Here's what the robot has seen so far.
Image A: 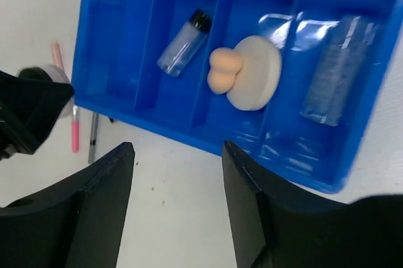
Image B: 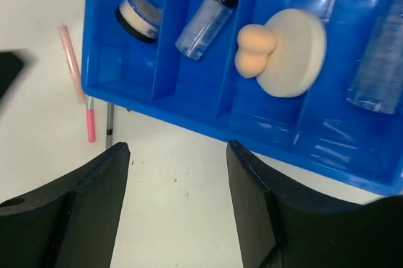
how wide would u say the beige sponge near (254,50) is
3.6 centimeters
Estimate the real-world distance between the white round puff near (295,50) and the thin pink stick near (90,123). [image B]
34.1 centimeters
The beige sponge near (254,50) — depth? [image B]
27.7 centimeters
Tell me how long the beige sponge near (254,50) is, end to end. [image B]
5.3 centimeters
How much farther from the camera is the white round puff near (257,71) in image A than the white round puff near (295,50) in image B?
5.4 centimeters
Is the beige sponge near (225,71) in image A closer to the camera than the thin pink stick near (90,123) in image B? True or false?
True
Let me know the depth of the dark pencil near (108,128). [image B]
45.1 centimeters
